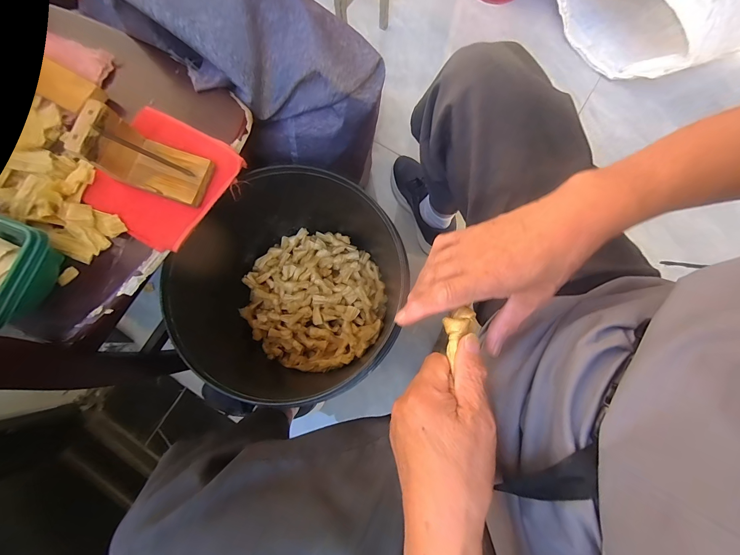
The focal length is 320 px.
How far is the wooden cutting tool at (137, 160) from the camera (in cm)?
35.8
